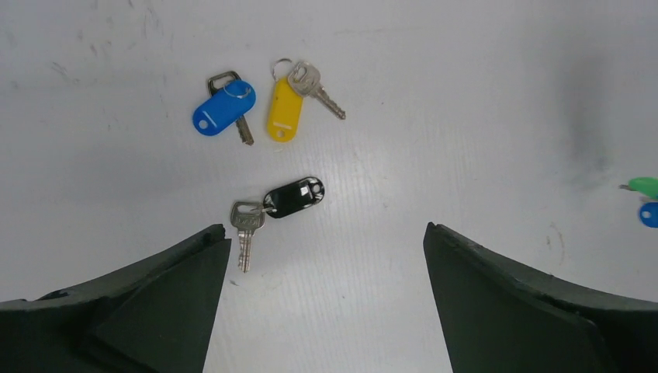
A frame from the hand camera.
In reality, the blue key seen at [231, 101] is 2.2 cm wide.
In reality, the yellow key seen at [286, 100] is 2.1 cm wide.
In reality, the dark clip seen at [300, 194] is 2.1 cm wide.
